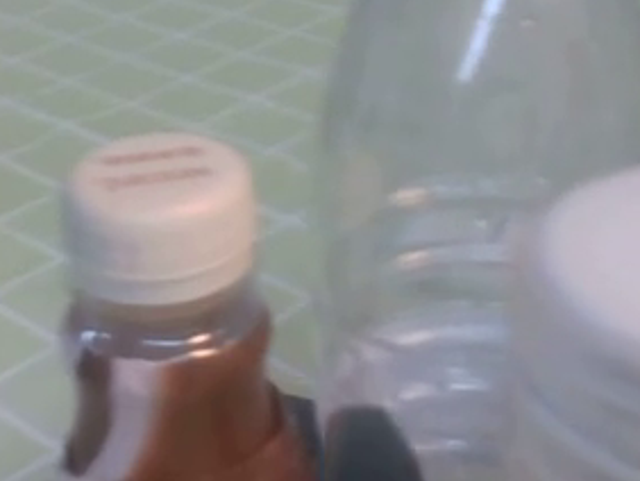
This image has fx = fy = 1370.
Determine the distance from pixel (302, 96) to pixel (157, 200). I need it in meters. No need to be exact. They're about 0.38 meters apart.
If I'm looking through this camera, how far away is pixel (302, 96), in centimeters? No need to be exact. 59 centimeters.
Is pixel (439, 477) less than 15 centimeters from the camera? No.
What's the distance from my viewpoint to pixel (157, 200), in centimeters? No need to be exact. I'd estimate 22 centimeters.
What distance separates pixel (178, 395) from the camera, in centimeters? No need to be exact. About 22 centimeters.
